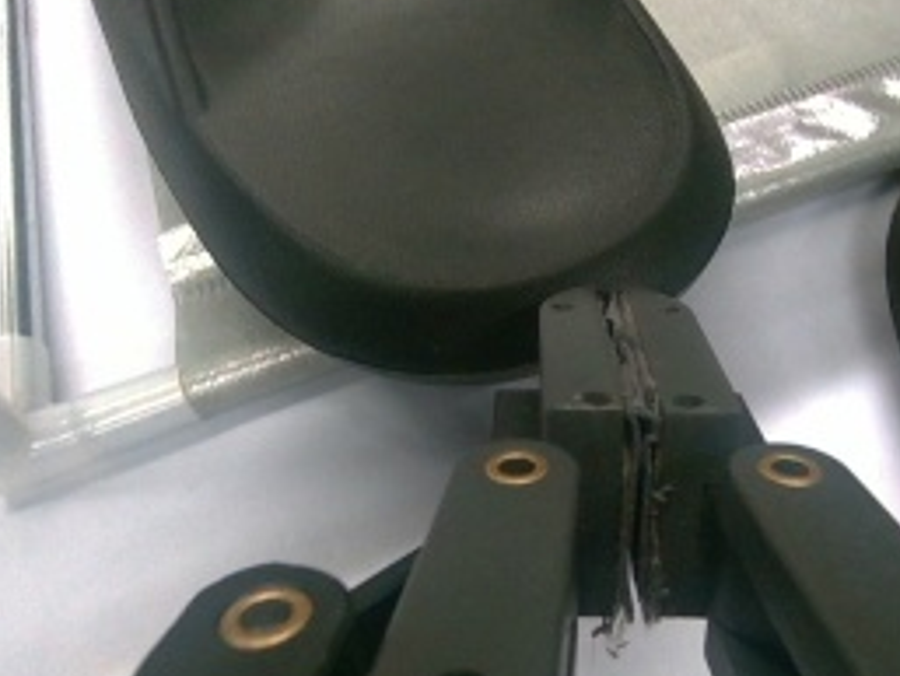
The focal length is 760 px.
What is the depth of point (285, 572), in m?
0.06
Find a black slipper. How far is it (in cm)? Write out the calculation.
Location: (414, 120)
Edge pixels: (155, 161), (730, 161)
Size in the image = 730 - 155 = 575 px
Actual size ≈ 10.0 cm
Distance = focal length * actual size / size in the image = 760 * 10.0 / 575 = 13.2 cm
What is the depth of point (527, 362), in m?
0.10
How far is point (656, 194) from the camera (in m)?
0.12
